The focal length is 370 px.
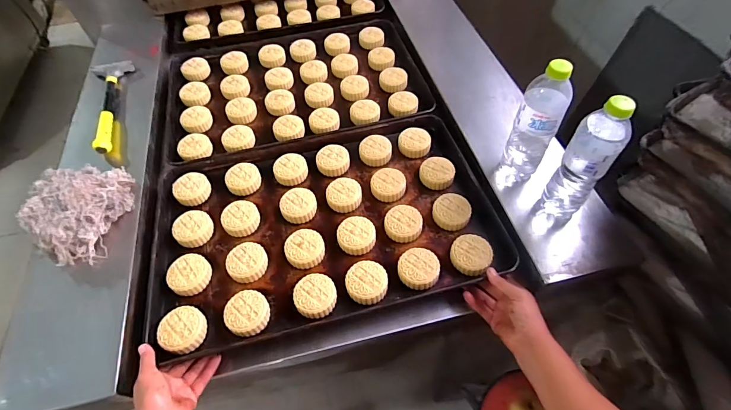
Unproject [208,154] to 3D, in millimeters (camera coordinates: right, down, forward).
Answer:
(-338, -109, 803)

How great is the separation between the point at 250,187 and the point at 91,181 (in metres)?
0.276

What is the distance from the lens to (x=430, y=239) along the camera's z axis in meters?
0.665

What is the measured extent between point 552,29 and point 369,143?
1.190 m

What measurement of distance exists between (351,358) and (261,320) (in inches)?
8.91

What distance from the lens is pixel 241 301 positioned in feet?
1.919

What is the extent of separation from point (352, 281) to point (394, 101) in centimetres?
45.2

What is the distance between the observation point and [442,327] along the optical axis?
1.033m

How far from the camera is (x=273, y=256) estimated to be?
2.188 feet

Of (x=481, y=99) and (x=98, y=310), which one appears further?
(x=481, y=99)

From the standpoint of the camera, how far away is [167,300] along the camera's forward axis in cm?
61.9

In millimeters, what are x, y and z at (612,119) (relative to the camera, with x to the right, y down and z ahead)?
(321, -111, 484)

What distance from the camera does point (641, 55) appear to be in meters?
1.071

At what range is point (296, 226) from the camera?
2.288 feet

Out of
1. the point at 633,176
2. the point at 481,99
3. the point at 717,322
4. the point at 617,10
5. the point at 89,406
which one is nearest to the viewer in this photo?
the point at 89,406

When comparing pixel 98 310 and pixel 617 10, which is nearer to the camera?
pixel 98 310

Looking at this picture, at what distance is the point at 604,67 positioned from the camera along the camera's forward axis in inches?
49.60

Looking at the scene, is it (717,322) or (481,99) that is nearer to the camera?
(717,322)

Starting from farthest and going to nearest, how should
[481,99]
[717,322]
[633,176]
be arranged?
1. [481,99]
2. [633,176]
3. [717,322]

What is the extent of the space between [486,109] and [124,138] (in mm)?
801

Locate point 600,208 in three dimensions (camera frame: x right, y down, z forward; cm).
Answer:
(41.5, 0.6, 65.8)

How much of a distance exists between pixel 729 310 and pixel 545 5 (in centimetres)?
134.5

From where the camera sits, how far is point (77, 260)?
2.064 feet
